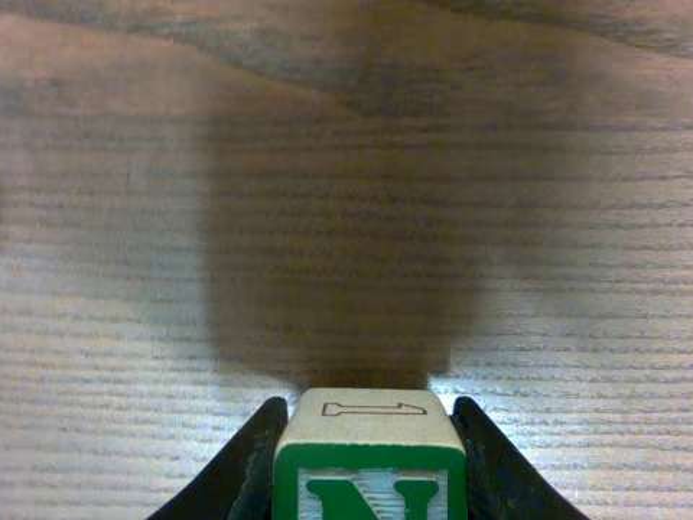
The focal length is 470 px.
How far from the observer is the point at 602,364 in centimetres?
10.6

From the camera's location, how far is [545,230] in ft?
0.327

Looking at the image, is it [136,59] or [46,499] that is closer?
[136,59]

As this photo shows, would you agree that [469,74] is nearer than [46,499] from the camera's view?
Yes

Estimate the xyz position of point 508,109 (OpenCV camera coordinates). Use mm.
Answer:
(33, -31, 95)

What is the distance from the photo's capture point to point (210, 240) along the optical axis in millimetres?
101

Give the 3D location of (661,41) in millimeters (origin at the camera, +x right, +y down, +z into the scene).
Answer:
(63, -44, 91)

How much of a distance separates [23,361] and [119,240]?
37 mm

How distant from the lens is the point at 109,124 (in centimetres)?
9.7

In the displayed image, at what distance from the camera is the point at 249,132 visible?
96 mm

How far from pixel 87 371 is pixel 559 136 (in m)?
0.116

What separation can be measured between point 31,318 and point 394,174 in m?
0.086

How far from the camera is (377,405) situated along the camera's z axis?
0.286 ft

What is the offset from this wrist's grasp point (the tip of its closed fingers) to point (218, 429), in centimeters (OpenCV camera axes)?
(-3.2, 0.6, 1.6)

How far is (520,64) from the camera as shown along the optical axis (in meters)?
0.093

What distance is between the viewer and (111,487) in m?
0.114

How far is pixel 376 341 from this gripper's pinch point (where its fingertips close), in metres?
0.019

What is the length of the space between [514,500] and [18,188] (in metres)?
0.109

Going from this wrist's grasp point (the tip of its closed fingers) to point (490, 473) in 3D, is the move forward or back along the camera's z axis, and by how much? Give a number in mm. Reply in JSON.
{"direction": "back", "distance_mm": 29}

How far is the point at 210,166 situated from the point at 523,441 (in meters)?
0.095

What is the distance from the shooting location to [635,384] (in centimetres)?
10.7

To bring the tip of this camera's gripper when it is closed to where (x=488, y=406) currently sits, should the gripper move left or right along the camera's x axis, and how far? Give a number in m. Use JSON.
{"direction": "right", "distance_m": 0.031}

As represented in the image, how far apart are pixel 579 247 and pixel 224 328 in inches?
3.16

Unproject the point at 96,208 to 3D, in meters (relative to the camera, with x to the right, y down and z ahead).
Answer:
(-0.053, -0.011, 0.100)
